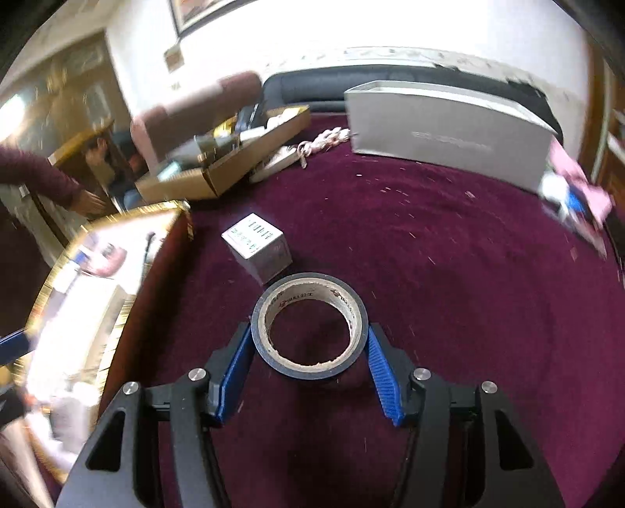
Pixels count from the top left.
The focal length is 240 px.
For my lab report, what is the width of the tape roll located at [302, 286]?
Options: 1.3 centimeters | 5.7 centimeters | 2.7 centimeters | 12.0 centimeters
5.7 centimeters
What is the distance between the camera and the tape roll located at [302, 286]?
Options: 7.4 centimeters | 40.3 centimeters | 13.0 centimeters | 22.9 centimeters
13.0 centimeters
